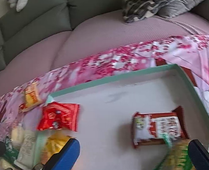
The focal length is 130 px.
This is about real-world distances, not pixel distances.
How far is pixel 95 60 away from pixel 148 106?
22.0cm

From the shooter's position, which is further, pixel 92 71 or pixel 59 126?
pixel 92 71

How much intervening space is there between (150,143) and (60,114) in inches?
6.07

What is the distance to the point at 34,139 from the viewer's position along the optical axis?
0.226m

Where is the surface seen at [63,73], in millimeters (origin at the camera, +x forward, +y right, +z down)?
(390, -129, -38)

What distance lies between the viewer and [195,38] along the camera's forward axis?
315 mm

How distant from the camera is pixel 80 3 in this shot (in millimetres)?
800

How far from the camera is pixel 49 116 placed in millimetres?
214

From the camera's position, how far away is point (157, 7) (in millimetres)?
431

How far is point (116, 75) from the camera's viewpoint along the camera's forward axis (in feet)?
0.833

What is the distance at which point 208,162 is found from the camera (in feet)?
0.168

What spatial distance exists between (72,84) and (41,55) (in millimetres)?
460

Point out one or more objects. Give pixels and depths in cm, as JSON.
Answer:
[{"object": "tray", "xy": [122, 77], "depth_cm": 25.4}, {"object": "red-white biscuit pack", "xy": [158, 127], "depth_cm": 15.4}]

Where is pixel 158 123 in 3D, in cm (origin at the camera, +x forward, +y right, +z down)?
(15.8, 7.1, 5.1)

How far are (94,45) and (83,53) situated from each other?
48mm

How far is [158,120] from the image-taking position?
6.35 inches

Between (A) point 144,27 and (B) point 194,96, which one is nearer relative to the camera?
(B) point 194,96

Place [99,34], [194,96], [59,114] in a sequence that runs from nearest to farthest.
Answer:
[194,96]
[59,114]
[99,34]
